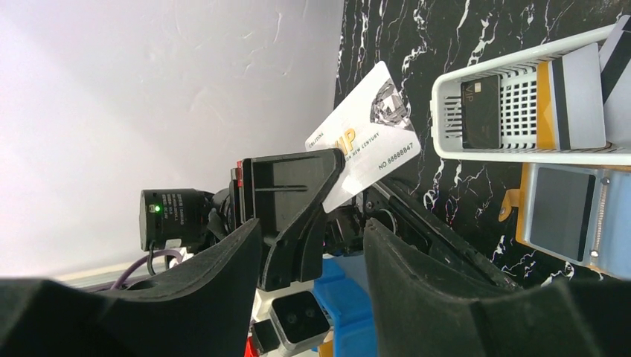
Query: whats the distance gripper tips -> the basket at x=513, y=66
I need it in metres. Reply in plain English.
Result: The distance separating the basket at x=513, y=66 from the fingertips is 0.313 m.
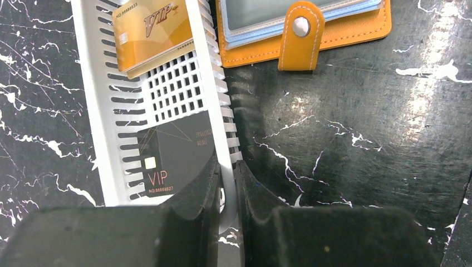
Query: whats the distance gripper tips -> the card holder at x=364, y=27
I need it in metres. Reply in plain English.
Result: The distance separating the card holder at x=364, y=27 from the fingertips is 0.111 m.
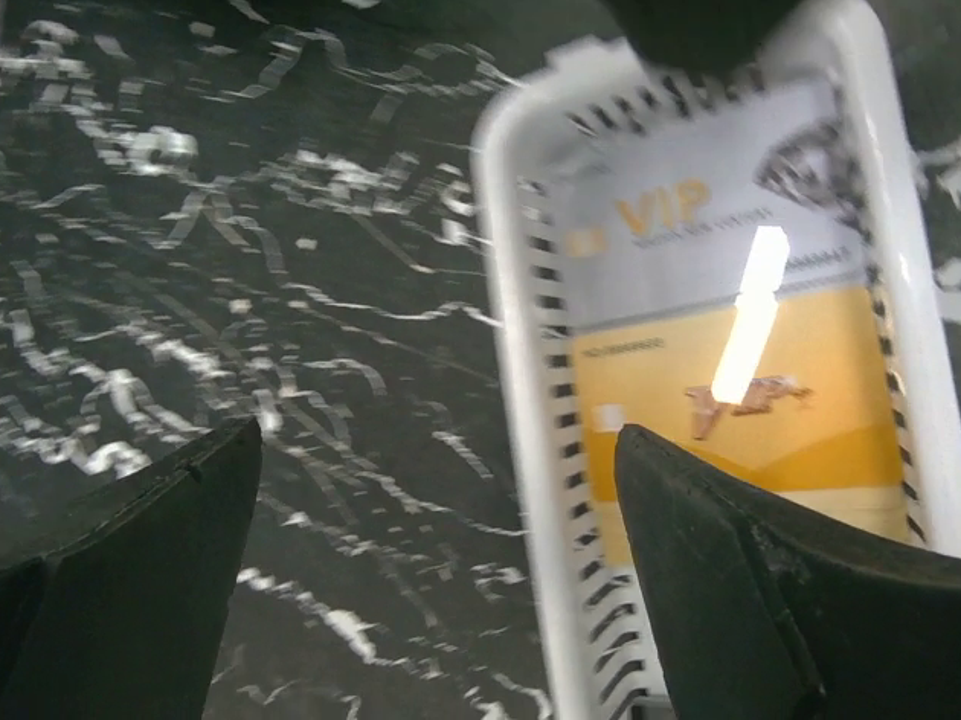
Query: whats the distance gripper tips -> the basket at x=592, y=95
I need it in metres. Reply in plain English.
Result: The distance separating the basket at x=592, y=95 from the fingertips is 0.113 m.
